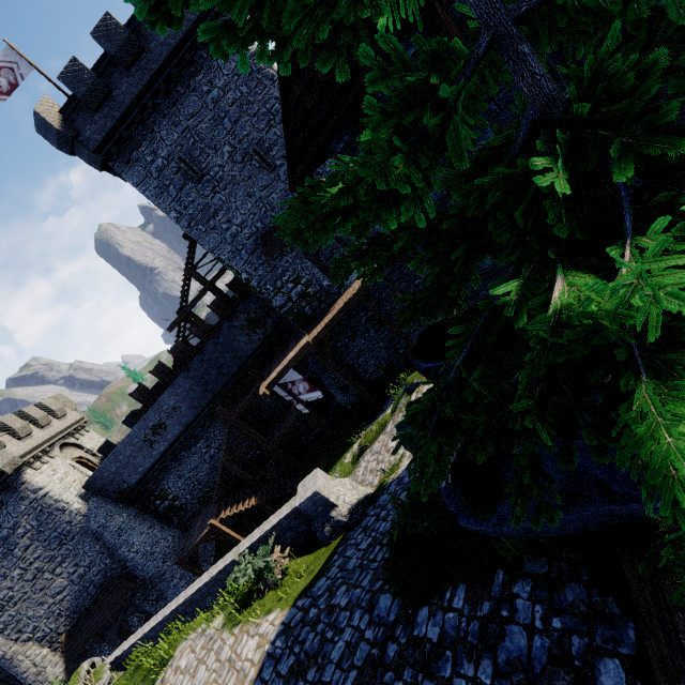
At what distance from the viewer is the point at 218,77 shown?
17.8 m

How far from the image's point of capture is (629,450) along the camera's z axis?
3.33 ft

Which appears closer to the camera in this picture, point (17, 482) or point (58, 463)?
point (17, 482)

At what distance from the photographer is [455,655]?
478 centimetres

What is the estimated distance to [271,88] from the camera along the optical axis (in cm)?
1825

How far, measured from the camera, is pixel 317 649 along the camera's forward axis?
6797 mm

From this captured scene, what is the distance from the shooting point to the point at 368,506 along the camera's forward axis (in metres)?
11.0

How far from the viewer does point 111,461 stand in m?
23.0

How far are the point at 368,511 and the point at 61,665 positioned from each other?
85.6 ft

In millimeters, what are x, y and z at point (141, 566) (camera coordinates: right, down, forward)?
(-13055, 14587, 22281)

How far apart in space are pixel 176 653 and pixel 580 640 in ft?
39.5

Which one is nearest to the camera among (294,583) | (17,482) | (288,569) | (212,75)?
(294,583)

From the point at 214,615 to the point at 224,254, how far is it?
1680 cm

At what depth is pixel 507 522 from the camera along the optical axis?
3.72 metres

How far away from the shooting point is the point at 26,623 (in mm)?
21047

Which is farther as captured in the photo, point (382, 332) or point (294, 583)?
point (382, 332)

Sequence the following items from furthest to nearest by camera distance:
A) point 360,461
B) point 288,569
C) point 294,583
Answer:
point 360,461 > point 288,569 > point 294,583

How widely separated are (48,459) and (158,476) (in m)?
7.08

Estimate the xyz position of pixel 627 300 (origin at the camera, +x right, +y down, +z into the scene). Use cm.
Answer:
(109, -16, 130)

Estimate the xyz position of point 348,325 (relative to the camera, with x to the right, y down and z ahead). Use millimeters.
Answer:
(371, -1045, 21578)

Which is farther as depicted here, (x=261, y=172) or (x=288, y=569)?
(x=261, y=172)

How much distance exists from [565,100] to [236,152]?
20.1m

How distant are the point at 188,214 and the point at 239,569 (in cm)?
1755
